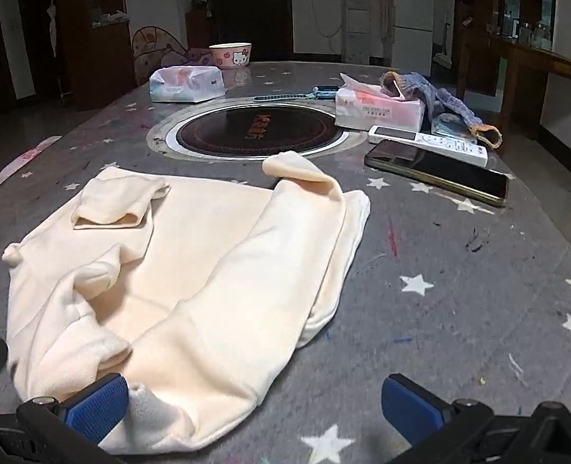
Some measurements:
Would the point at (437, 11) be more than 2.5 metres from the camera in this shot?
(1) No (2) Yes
2

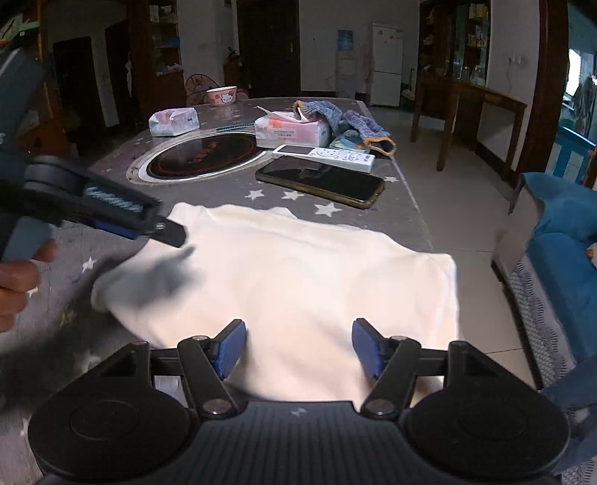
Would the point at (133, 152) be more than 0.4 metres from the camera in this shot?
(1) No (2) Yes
2

